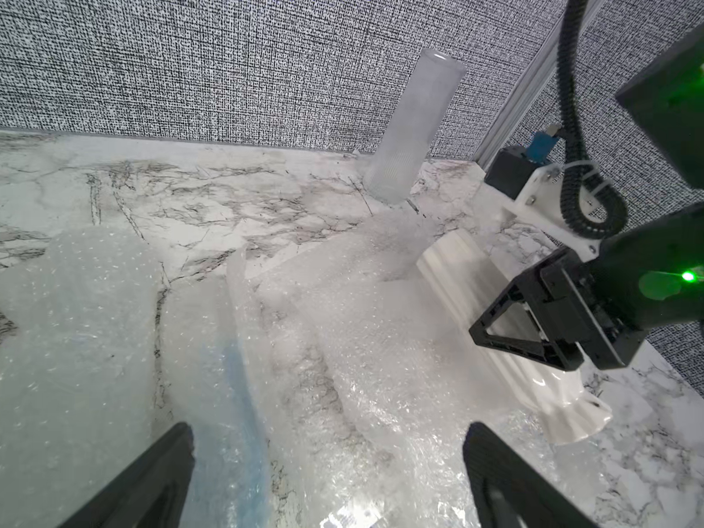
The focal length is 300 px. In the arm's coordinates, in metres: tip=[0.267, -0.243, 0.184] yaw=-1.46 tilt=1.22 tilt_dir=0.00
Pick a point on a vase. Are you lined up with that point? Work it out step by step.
Vase: pixel (568, 411)
Going straight down, the gripper lands at: (268, 493)
Error right in the picture: about 0.211 m
Error up in the picture: about 0.047 m
Picture right, in the arm's axes = (cos(yaw), sin(yaw)) = (cos(-1.46), sin(-1.46)) = (0.111, -0.994)
Picture up, in the arm's axes = (-sin(yaw), cos(yaw)) = (0.994, 0.111)
Move = error right * picture right + error up * picture up = 0.211 * (0.111, -0.994) + 0.047 * (0.994, 0.111) = (0.070, -0.205) m
New position = tip + move = (0.267, -0.243) + (0.070, -0.205) = (0.337, -0.448) m
Length of the move = sqrt(0.070^2 + (-0.205)^2) = 0.217 m
Lined up (within 0.02 m)? 0.217 >= 0.02, so no
